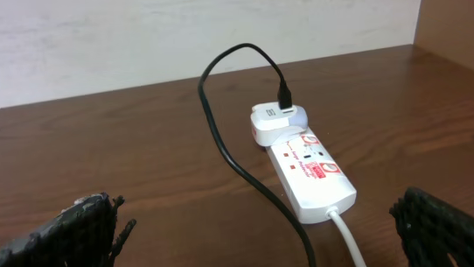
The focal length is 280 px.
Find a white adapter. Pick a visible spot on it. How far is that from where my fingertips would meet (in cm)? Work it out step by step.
Where the fingertips would meet: at (249, 219), depth ≈ 9.5 cm
White adapter: at (279, 124), depth ≈ 34.1 cm
Forward = object depth - fingertip depth = 34.1 - 9.5 = 24.6 cm
Right of the fingertips ≈ 3.5 cm
Down from the fingertips ≈ -2.3 cm
Total distance = √(forward² + right² + down²) = √(24.6² + 3.5² + (-2.3)²) = 25.0 cm
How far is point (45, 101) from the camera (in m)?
0.57
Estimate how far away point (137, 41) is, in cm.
55.4
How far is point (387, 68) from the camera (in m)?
0.58
